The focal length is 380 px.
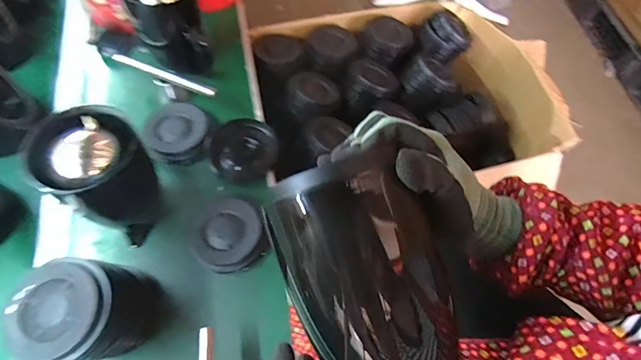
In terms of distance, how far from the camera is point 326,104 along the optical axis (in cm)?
80.2

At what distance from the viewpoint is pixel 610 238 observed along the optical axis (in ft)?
1.051

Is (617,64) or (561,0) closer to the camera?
(617,64)

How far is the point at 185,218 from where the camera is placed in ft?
1.998

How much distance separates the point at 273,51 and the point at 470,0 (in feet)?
4.887

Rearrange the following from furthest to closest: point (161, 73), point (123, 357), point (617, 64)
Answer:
point (617, 64), point (161, 73), point (123, 357)

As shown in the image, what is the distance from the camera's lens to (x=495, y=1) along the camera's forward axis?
2.182 metres

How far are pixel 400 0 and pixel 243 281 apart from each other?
74.56 inches

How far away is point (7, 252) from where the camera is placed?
646mm

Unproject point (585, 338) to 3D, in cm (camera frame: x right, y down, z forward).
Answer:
(19.1, 11.4, 27.3)

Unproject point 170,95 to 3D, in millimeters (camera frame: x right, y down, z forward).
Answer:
(-285, -159, 714)

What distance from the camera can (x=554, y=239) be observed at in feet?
1.006

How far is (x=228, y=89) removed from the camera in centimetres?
76.1

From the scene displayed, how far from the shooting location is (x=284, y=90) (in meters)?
0.778

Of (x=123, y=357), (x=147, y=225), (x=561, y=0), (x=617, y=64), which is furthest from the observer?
(x=561, y=0)

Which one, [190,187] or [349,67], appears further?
[349,67]

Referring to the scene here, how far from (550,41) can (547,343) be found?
8.036ft

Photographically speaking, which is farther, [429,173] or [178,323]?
[178,323]

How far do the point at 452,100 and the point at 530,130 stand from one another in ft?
0.663

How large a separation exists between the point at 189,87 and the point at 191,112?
4.6 centimetres

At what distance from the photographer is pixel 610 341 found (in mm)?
261

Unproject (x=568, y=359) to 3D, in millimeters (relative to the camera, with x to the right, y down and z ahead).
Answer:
(177, 128, 270)

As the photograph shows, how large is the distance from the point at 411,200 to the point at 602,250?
0.170 meters
